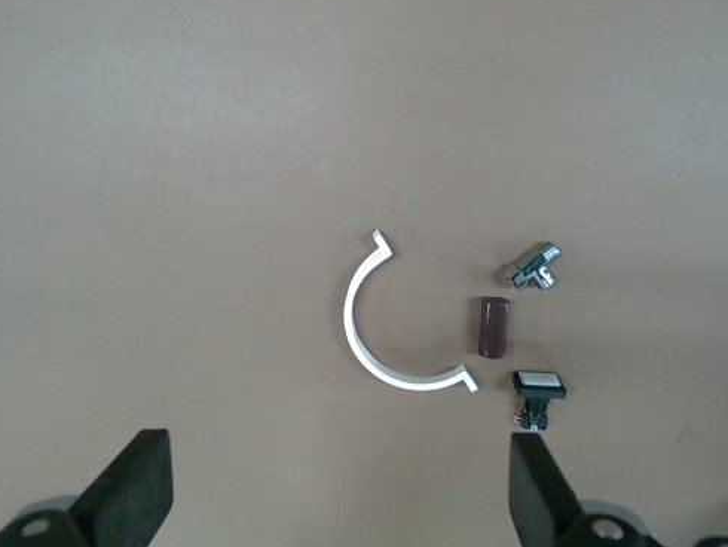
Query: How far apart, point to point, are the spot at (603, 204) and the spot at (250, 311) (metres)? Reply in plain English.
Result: The distance separating the spot at (603, 204) and the spot at (250, 311) is roughly 0.39 m.
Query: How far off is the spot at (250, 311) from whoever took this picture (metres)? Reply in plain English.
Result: The distance between the lens and the spot at (250, 311) is 0.63 m.
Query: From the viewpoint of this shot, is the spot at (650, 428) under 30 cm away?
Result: No
